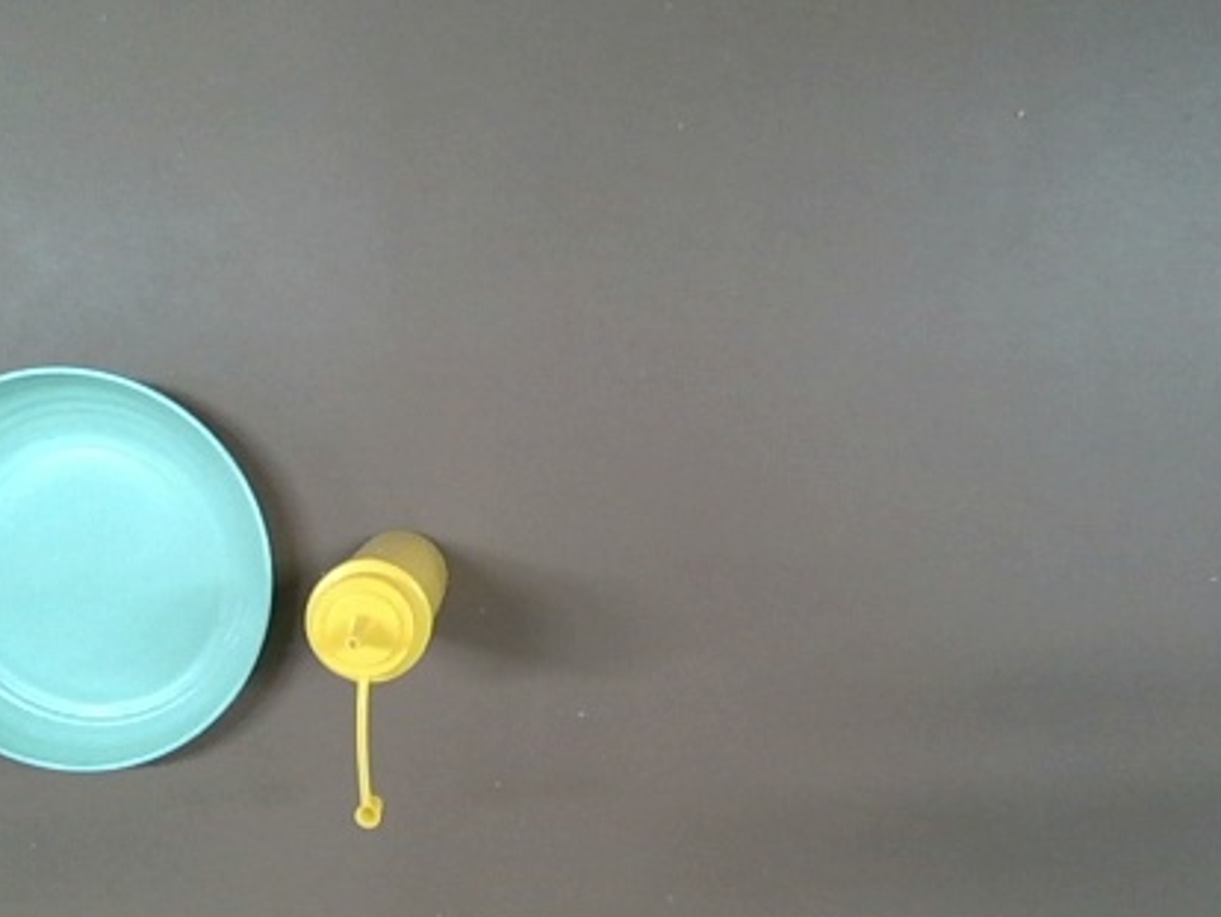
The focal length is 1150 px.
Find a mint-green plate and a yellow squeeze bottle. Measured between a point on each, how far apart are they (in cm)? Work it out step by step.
Mint-green plate: pixel (69, 538), depth ≈ 56.9 cm
Yellow squeeze bottle: pixel (376, 602), depth ≈ 42.1 cm
Gap across the image ≈ 17.7 cm
Depth gap = 56.9 - 42.1 = 14.8 cm
Straight-line distance = √(gap across the image² + depth gap²) = √(17.7² + 14.8²) = 23.1 cm
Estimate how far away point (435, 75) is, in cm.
53.4
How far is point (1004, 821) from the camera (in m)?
0.585
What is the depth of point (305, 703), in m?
0.585
